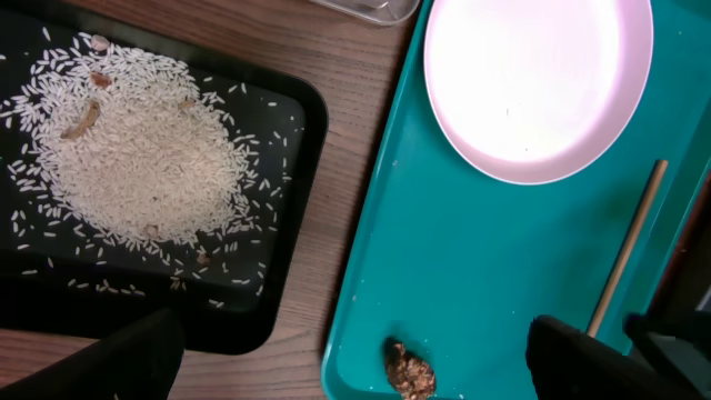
### Estimate the position of the brown scrap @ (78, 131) with respect to the gripper's fingertips: three numbers x, y, z in m, camera axes x right, y down, z forward.
-0.174, -0.077, 0.129

